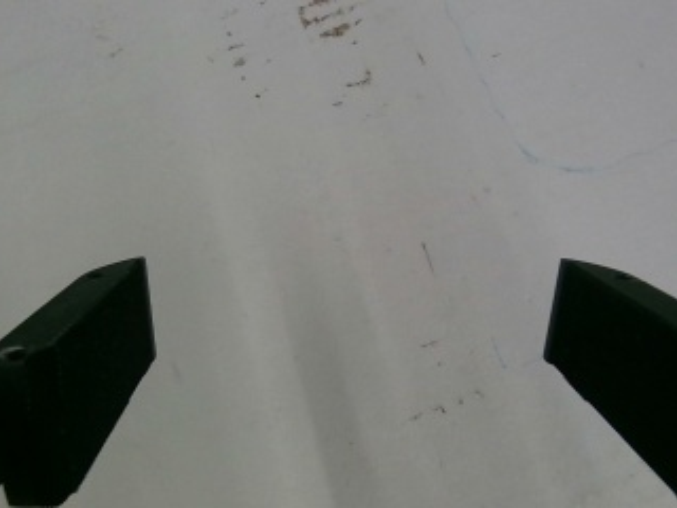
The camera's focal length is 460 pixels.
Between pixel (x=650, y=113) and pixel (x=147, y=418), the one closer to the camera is pixel (x=147, y=418).
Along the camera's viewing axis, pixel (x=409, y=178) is 22.6 centimetres out.
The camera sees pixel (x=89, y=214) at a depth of 21.5 centimetres.
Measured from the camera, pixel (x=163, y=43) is 24.0 centimetres away.
